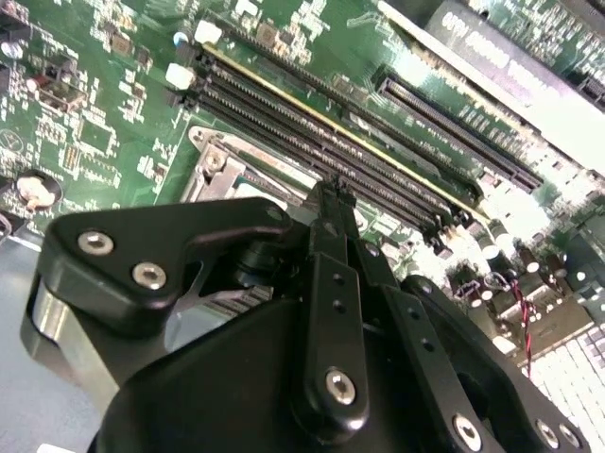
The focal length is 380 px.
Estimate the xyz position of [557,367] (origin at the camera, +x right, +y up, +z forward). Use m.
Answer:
(0.131, -0.074, 0.190)

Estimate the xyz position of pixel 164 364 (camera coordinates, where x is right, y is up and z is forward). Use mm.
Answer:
(-23, -23, 61)

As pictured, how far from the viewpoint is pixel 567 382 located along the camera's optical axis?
0.182 meters

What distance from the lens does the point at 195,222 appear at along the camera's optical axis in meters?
0.092

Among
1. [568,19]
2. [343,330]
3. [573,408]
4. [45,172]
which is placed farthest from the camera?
[45,172]

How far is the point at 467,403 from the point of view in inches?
2.83

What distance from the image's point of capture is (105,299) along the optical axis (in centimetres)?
6.6

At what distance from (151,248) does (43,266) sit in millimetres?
19

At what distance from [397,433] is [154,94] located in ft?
0.547

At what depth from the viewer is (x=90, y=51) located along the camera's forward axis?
6.41 inches

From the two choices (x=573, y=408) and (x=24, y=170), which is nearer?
(x=573, y=408)

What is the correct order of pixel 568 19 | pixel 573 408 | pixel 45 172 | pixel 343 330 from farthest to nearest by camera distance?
1. pixel 45 172
2. pixel 573 408
3. pixel 568 19
4. pixel 343 330

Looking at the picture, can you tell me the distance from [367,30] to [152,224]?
117 millimetres

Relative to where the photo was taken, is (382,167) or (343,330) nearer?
(343,330)

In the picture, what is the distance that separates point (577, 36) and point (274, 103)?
12.2 cm

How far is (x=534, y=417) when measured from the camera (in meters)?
0.079

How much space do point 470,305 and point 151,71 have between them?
219mm

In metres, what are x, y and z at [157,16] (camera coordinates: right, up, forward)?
(-0.059, 0.086, 0.152)

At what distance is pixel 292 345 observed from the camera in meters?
0.076

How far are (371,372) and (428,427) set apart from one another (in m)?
0.016

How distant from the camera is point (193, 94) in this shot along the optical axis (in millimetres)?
159

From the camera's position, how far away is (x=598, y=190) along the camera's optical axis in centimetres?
18.0

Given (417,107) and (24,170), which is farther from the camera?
(24,170)
